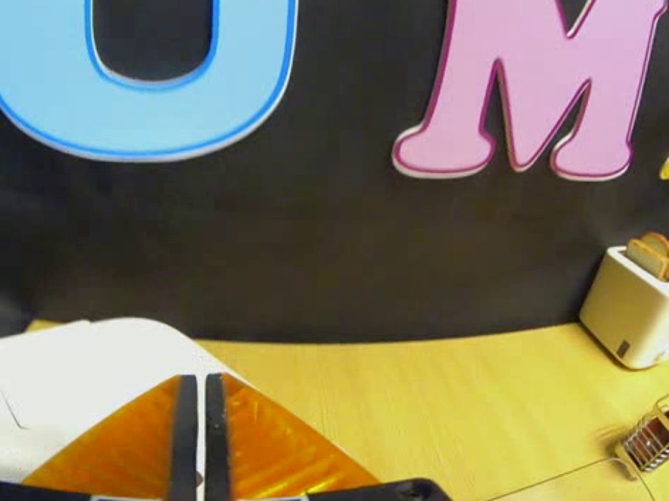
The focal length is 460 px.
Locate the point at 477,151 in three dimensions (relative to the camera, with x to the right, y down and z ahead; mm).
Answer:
(159, -112, 464)

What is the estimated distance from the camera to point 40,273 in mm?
462

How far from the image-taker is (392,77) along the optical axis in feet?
1.289

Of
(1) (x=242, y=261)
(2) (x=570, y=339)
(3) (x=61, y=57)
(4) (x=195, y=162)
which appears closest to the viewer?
(3) (x=61, y=57)

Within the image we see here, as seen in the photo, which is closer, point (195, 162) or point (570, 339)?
point (195, 162)

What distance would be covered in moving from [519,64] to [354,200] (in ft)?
0.784

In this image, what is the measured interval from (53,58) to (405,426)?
603 mm

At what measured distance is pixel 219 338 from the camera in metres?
0.592

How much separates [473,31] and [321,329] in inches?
17.72

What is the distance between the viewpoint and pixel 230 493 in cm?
8.1

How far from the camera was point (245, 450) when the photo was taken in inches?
3.94

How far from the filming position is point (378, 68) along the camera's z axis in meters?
0.384

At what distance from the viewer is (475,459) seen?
48.9cm

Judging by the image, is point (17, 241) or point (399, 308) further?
point (399, 308)

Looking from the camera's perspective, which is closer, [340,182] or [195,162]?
[195,162]

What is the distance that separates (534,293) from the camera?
2.154 feet

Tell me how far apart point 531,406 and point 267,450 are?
0.604 meters

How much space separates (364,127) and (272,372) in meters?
0.379

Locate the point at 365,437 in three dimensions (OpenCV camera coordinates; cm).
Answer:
(5.2, 25.7, 51.2)

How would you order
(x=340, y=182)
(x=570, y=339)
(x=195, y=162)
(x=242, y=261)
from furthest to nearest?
(x=570, y=339) > (x=242, y=261) > (x=340, y=182) > (x=195, y=162)

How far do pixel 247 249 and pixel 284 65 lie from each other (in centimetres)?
22.8

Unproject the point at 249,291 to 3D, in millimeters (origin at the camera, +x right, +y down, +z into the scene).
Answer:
(-100, 57, 538)

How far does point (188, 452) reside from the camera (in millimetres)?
96
